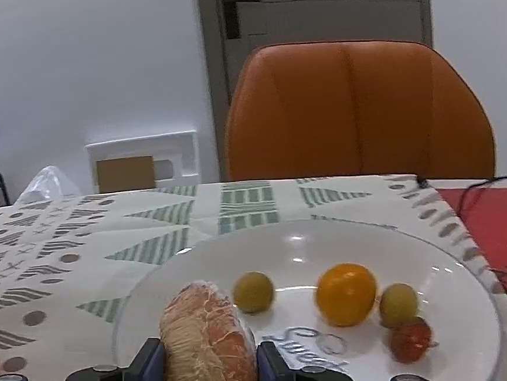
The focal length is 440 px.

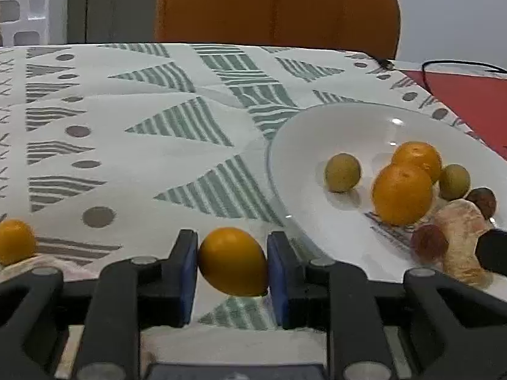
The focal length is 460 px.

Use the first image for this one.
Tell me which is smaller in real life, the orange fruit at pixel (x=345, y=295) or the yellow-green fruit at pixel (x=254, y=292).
yellow-green fruit
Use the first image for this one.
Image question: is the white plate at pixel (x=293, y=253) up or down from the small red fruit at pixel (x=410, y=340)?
up
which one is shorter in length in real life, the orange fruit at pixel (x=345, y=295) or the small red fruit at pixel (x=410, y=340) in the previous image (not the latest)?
small red fruit
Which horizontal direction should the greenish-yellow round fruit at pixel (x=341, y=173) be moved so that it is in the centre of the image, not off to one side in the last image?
left
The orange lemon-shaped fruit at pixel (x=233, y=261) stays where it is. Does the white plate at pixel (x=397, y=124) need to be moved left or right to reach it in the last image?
left
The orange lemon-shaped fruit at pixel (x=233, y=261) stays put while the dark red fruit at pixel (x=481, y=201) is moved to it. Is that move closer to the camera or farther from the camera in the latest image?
closer
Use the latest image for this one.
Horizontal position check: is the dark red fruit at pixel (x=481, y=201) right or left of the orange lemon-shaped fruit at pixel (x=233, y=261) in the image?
right
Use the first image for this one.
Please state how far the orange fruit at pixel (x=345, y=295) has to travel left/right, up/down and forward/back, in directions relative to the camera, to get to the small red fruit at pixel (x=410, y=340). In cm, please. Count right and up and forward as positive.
+2.7, -2.1, -3.5
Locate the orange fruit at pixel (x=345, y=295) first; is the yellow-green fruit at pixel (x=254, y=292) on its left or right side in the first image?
left
